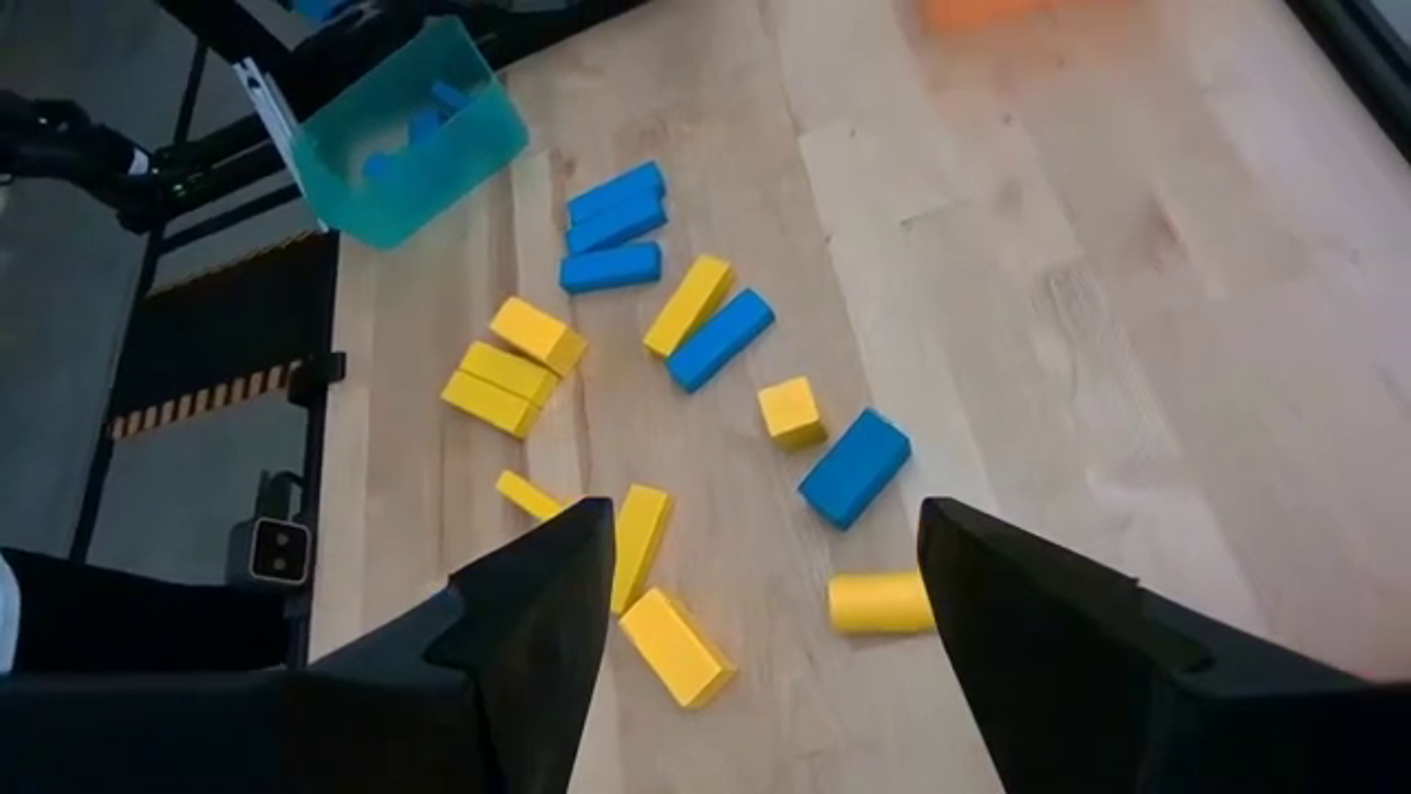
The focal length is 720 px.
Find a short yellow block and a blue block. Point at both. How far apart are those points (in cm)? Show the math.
Short yellow block: pixel (532, 329), depth ≈ 49.6 cm
Blue block: pixel (845, 481), depth ≈ 38.4 cm
Difference in the image plane ≈ 21.7 cm
Depth difference = 49.6 - 38.4 = 11.2 cm
Straight-line distance = √(difference in the image plane² + depth difference²) = √(21.7² + 11.2²) = 24.4 cm
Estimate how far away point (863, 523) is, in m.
0.400
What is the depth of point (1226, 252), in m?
0.388
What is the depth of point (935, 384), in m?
0.416
